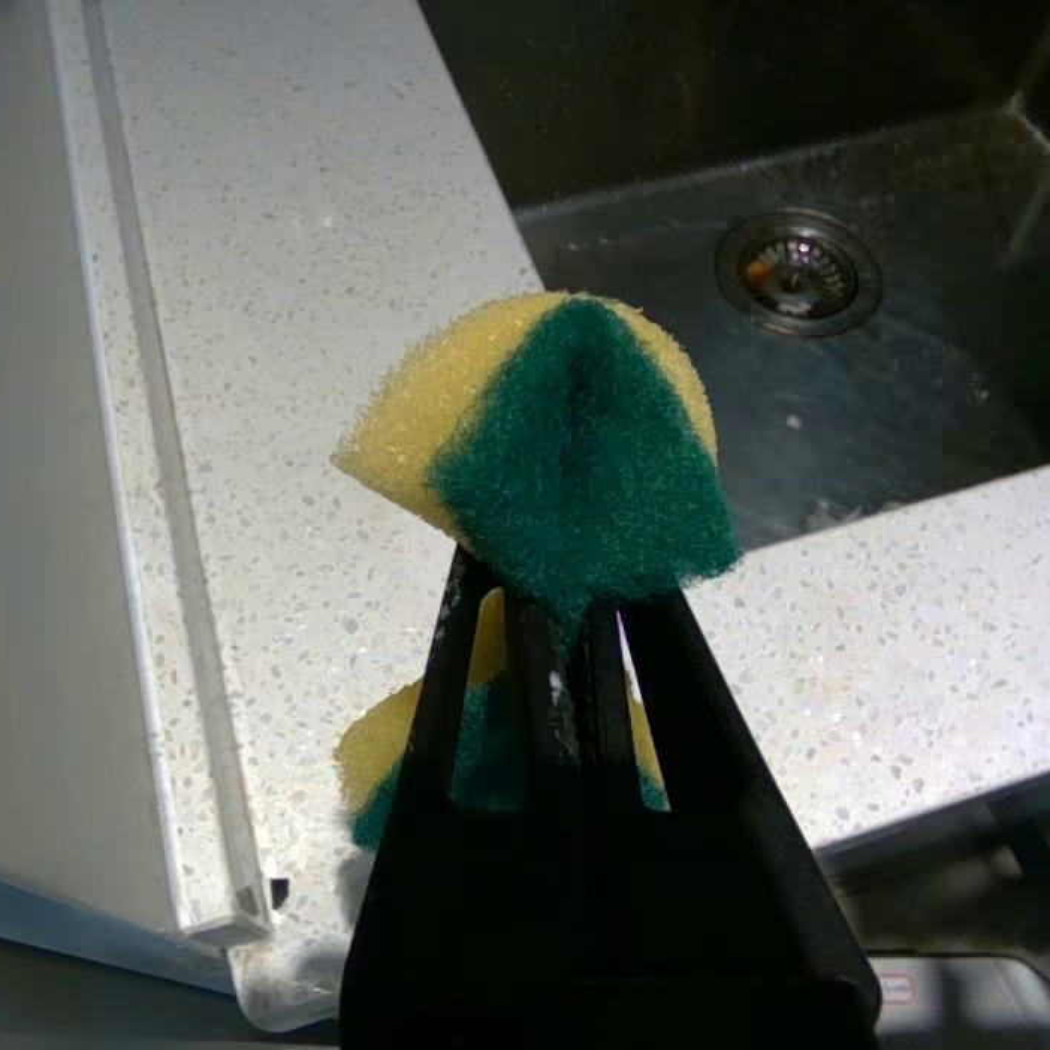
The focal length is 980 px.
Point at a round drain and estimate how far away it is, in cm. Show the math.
Location: (799, 278)
Edges: (717, 272), (878, 272)
Apparent size = 878 - 717 = 161 px
Physical size ≈ 11.8 cm
Depth = focal length · physical size / apparent size = 980 · 11.8 / 161 = 71.8 cm
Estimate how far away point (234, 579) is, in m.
0.34
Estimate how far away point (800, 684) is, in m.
0.31
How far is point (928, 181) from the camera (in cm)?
73.6
